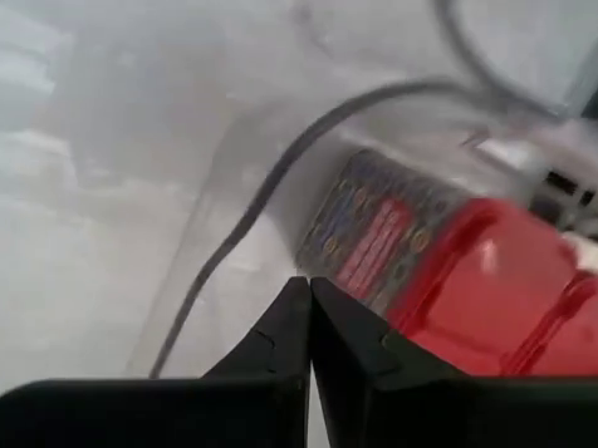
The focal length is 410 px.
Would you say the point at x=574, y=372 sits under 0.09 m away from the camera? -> Nope.
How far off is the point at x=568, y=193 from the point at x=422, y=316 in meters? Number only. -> 0.147
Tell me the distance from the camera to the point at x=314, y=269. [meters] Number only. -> 0.176
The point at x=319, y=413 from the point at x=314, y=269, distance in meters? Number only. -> 0.103
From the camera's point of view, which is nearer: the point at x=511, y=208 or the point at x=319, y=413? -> point at x=511, y=208
